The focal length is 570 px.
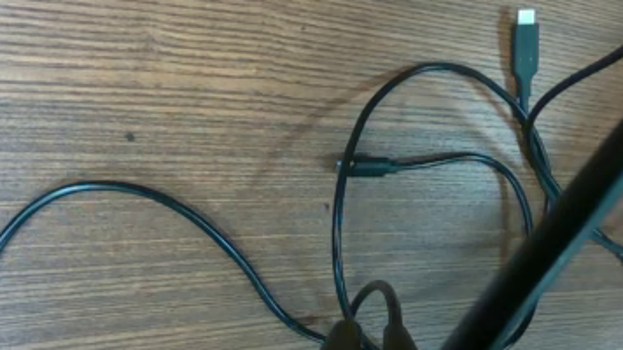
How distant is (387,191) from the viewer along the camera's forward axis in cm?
24.5

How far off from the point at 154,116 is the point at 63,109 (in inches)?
1.14

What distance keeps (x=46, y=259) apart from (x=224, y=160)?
0.225ft

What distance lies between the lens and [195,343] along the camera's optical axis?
22.7cm

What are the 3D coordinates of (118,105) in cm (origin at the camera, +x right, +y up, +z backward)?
(-6.6, 2.4, -20.5)

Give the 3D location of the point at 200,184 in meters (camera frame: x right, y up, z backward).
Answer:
(-0.041, -0.003, -0.218)

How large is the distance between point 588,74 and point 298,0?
158 mm

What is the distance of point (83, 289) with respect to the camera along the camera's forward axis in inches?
8.29

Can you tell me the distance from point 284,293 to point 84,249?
7.7 cm

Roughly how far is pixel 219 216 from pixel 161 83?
5.4cm

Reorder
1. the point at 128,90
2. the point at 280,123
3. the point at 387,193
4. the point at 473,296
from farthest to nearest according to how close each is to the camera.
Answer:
the point at 473,296
the point at 387,193
the point at 280,123
the point at 128,90

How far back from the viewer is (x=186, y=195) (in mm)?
217

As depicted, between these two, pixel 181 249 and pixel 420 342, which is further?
pixel 420 342

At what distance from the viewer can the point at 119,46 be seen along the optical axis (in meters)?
0.20

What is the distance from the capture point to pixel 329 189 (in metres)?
0.24

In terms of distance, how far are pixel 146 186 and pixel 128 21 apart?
5.8 cm

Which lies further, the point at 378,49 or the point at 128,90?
the point at 378,49

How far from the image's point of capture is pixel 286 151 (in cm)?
22.7

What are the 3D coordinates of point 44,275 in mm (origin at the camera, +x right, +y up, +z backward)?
(-90, -34, -206)

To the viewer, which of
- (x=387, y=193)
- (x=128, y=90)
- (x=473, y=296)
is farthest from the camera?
(x=473, y=296)

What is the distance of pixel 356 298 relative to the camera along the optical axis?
248mm

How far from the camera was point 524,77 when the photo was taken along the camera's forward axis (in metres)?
0.26

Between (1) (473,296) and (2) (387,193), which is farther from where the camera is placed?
(1) (473,296)
